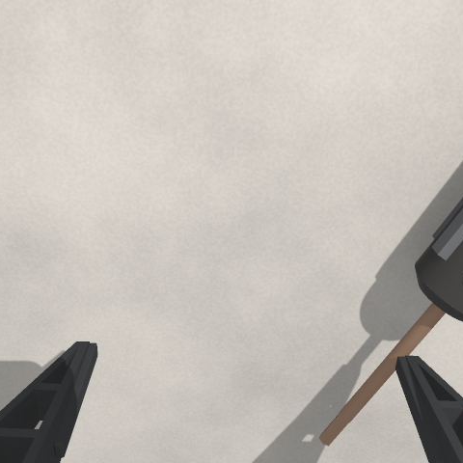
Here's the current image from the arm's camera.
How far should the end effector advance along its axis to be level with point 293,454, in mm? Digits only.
15
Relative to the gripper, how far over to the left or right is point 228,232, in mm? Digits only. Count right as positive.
-5
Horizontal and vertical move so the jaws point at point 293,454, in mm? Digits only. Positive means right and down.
(16, 51)
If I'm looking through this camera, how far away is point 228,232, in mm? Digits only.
138
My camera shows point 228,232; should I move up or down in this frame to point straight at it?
up
